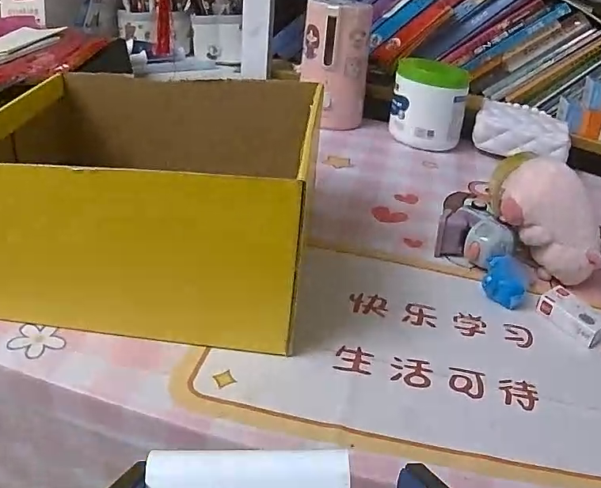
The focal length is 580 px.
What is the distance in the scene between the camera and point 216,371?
349 millimetres

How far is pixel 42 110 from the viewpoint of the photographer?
1.538ft

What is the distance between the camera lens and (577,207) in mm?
446

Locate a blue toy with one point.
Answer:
(504, 284)

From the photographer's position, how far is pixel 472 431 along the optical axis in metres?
0.323

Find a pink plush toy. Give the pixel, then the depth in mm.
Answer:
(552,217), 446 mm

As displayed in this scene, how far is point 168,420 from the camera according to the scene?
1.019ft

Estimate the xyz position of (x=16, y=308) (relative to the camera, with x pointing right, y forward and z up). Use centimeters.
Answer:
(-19.0, 36.2, -3.9)

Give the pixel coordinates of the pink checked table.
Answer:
(108,395)

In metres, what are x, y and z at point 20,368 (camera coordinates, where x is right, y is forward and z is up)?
(-0.173, 0.332, -0.073)

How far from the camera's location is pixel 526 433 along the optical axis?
32.4 cm

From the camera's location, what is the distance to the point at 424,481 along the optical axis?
0.367ft

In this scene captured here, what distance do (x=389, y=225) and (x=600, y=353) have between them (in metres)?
0.218

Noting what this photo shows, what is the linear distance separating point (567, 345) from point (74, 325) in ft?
1.152

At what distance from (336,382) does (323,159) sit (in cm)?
35.7

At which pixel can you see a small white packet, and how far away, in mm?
[576,319], 410 mm

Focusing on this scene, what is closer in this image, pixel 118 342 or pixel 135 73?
pixel 118 342

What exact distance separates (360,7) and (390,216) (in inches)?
11.75

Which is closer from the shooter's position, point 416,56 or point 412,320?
point 412,320

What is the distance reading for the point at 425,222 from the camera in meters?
0.546

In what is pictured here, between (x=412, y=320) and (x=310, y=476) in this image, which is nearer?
(x=310, y=476)
